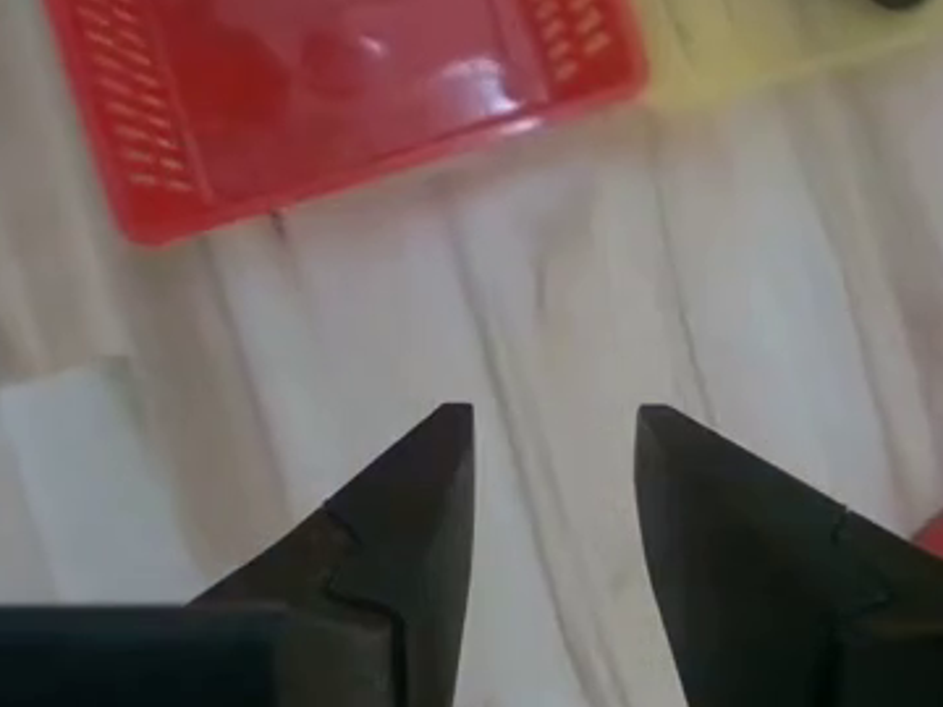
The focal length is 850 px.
Input: How far is the red basket at [323, 6] beyond where the jaws currently end, along the gripper axis in cm? Digits only.
Output: 20.5
Input: What translation, sideways and vertical only, points the jaws at the red basket at [323, 6] in cm? Digits only. Count right and down as positive.
Output: (-6.3, -4.4)
